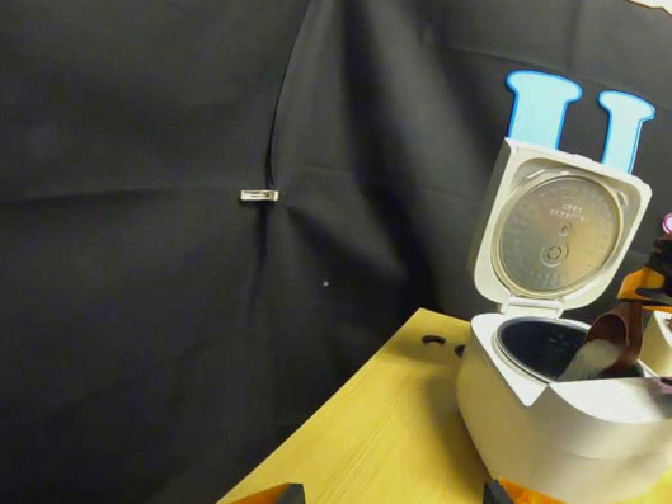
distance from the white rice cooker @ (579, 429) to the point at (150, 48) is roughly 0.826 meters
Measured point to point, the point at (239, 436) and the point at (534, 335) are 0.876 meters apart.
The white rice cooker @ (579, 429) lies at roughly 0.252 meters from the camera.
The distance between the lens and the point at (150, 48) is 0.563 meters.
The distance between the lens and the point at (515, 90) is 0.745 meters.
